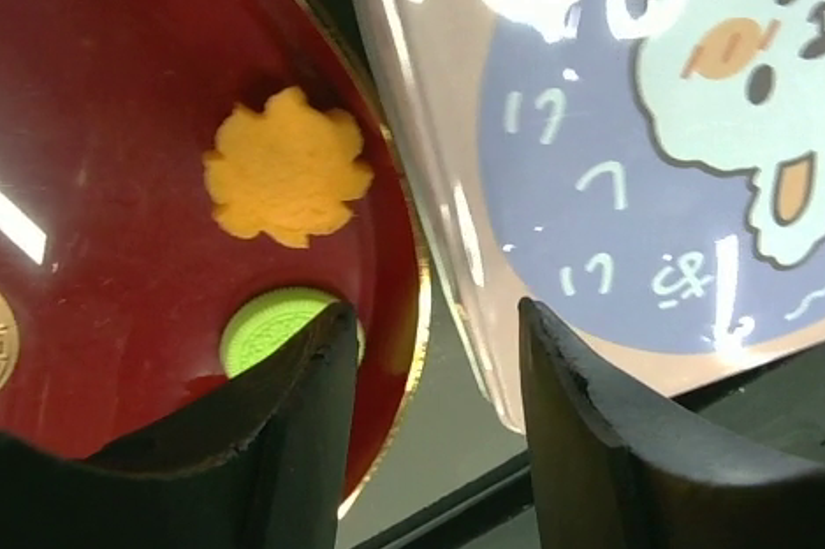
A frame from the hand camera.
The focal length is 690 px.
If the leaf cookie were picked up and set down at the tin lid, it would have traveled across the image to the right.
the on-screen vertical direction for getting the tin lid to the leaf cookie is down
